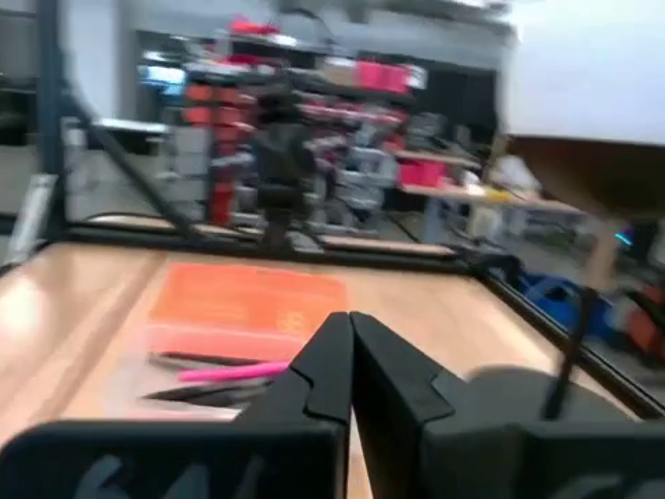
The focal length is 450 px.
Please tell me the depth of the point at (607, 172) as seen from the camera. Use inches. roughly 11.3 in
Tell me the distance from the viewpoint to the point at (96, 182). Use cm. roughly 318.3 cm
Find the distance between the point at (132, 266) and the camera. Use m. roughly 0.626 m
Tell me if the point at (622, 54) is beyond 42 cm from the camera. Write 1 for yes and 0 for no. 0
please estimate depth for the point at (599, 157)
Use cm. roughly 28.1 cm
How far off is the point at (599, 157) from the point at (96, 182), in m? roughly 3.501 m
